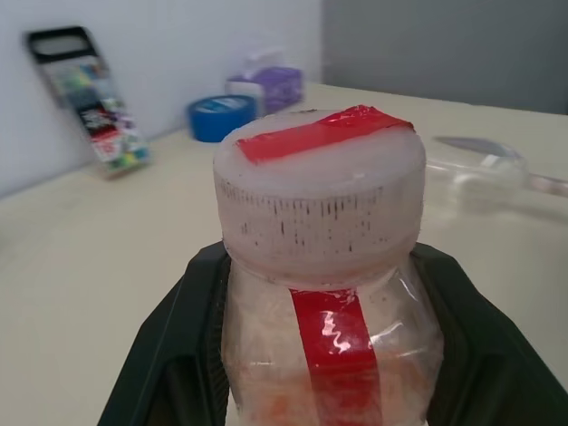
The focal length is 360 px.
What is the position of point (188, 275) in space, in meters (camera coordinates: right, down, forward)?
(-0.020, 0.013, 0.074)

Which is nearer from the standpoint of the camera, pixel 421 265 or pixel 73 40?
pixel 421 265

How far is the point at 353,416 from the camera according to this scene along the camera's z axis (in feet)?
0.220

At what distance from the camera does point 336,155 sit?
0.063m

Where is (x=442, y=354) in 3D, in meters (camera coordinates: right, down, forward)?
(0.029, 0.026, 0.064)

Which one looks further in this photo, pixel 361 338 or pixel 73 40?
pixel 73 40

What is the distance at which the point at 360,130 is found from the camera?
0.069 metres

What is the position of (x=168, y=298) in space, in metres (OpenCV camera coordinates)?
(-0.023, 0.017, 0.072)

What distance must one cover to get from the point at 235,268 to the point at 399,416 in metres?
0.043

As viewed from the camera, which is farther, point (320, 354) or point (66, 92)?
point (66, 92)

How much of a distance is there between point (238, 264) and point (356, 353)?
0.092ft

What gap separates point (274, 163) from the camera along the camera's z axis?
0.063m

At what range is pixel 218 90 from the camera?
699 millimetres

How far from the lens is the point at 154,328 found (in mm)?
66

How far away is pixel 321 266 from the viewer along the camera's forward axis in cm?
6.3

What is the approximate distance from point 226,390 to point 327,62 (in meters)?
0.927

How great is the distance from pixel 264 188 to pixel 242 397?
0.137 feet

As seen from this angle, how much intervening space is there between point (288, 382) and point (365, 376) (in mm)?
14

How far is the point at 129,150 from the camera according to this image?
501 mm

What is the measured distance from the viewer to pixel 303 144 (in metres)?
0.067
